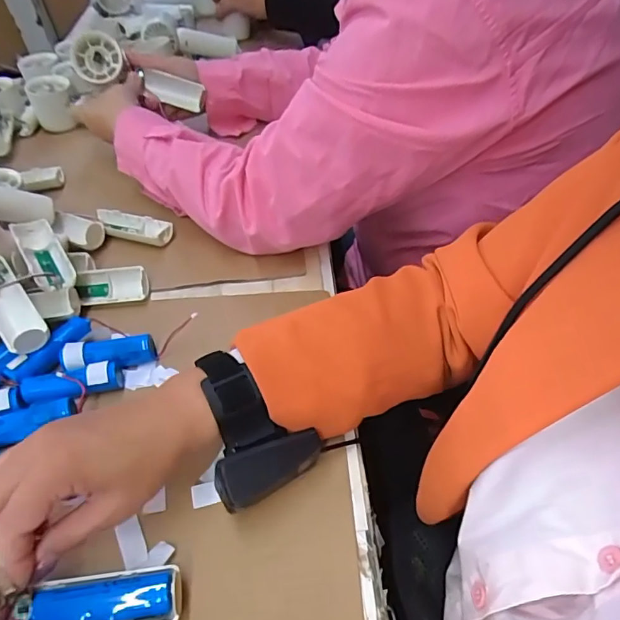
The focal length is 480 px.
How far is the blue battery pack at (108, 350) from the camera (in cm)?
39.8
